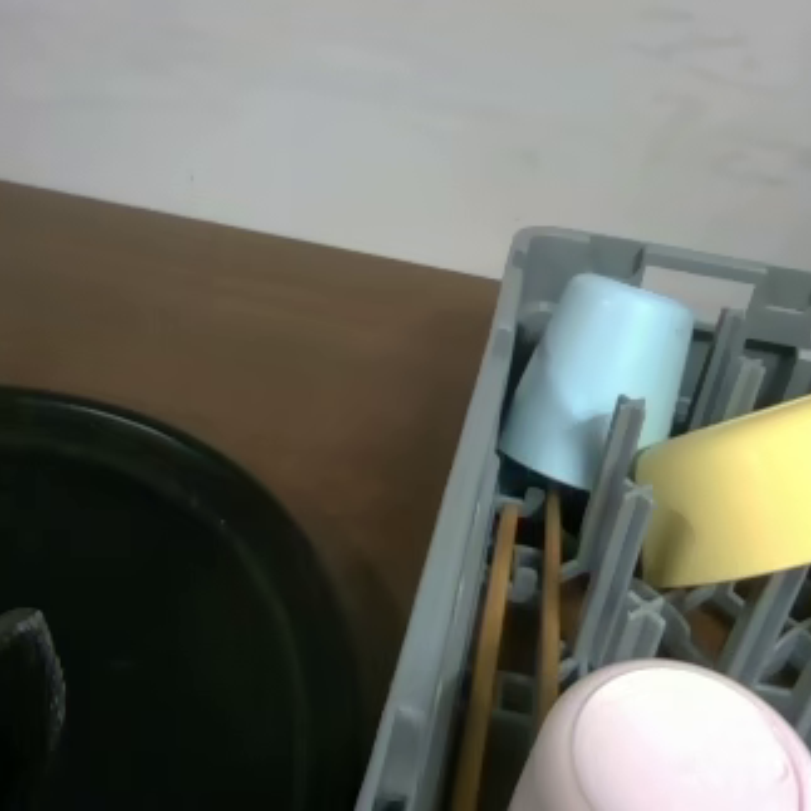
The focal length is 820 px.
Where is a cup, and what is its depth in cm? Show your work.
Position in the image: (611, 355)
Opposite edges: (568, 482), (634, 287)
Apparent span = sqrt((634 - 568)^2 + (482 - 287)^2) = 206 px
True span: about 8.5 cm
Depth = focal length * true span / apparent span = 820 * 8.5 / 206 = 33.8 cm
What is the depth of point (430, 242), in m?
0.63
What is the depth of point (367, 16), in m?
0.57
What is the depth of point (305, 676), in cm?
28.5
